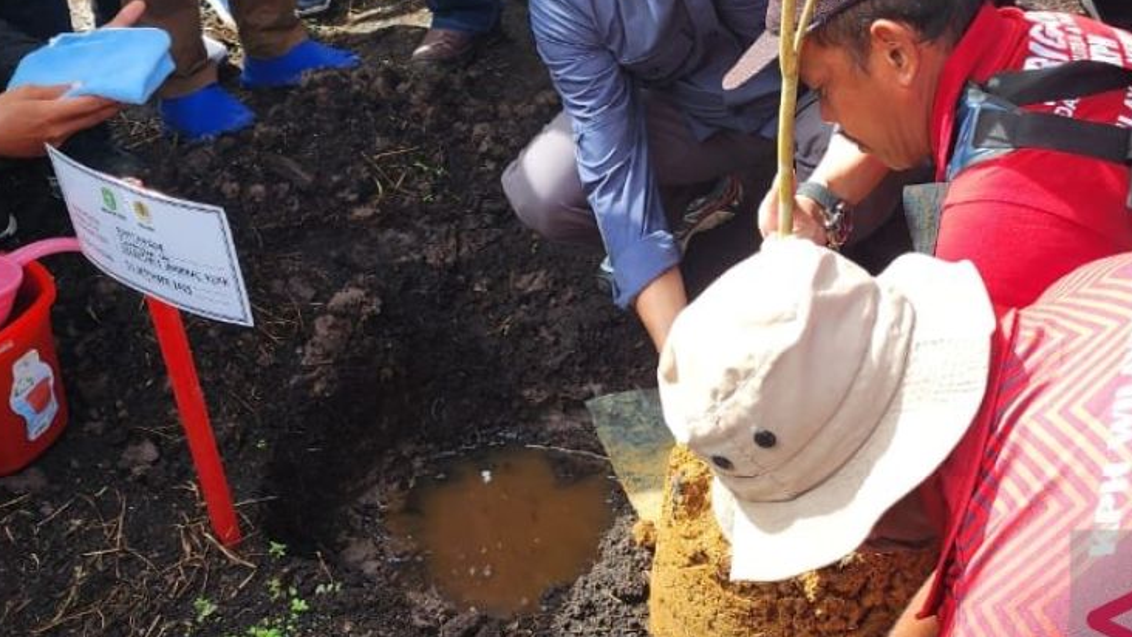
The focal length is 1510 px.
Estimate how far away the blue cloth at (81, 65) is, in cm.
269.7
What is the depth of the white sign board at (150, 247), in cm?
219.1
